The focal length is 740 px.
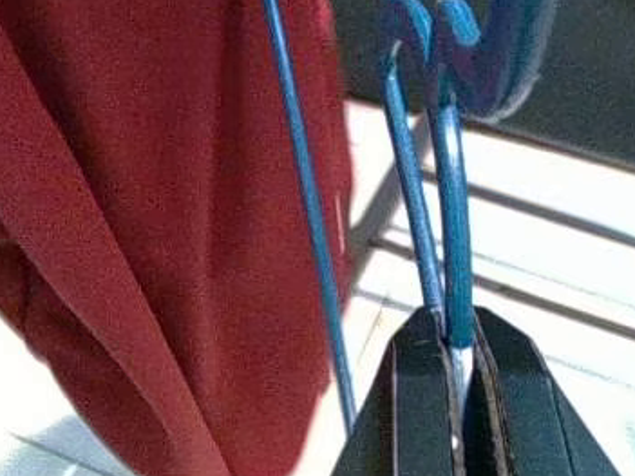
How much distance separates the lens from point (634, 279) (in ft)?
2.845

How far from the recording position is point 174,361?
1.323 feet

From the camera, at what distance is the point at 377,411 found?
0.081 meters

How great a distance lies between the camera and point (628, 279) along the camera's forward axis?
2.847 ft

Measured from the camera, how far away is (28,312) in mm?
398

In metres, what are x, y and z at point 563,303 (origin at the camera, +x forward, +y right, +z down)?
(0.859, 0.301, 0.079)

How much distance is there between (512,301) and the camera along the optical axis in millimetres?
873

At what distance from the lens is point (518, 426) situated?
0.249 ft

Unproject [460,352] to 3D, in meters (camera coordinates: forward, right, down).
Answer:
(0.088, 0.018, 0.014)

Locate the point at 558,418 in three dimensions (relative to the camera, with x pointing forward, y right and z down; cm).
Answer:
(7.7, 2.6, 2.0)

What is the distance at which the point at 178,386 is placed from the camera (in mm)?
414

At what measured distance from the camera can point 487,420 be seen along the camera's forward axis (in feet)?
0.254
